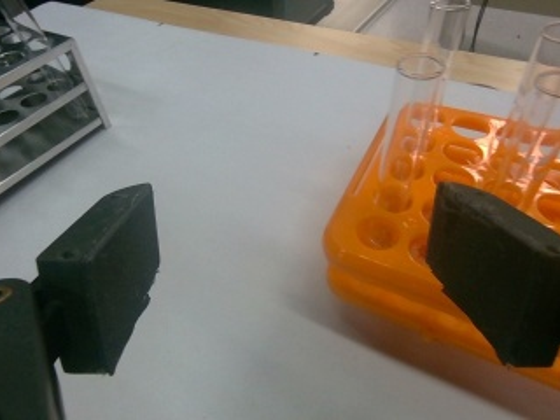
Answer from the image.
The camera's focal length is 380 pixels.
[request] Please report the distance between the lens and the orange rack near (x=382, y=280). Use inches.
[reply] Depth: 6.1 in.
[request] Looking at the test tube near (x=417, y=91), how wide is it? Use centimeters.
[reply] Somewhere near 1.5 cm.
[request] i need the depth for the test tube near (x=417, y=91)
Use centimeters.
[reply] The depth is 12.5 cm.
